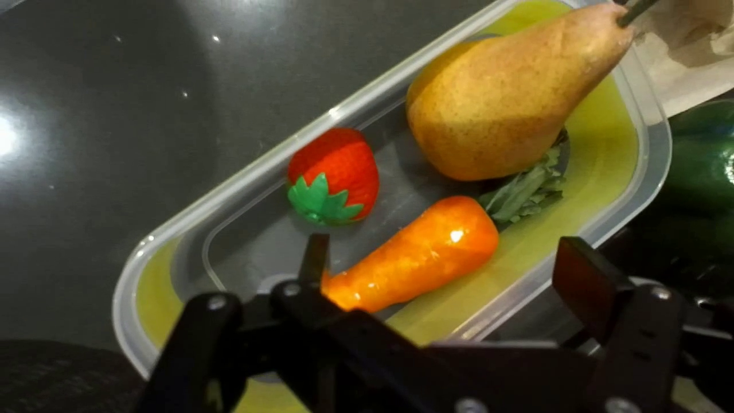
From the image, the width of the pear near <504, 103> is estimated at 2.0 in.
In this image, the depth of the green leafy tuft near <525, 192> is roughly 8.6 in.
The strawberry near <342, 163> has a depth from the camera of 7.1 in.
